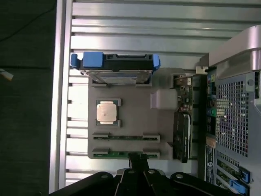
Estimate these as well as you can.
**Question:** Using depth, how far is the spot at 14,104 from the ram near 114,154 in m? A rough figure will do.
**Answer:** 1.25 meters

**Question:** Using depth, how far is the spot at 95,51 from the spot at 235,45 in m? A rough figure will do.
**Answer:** 0.28 meters

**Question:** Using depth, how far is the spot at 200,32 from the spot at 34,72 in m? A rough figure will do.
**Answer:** 1.27 meters

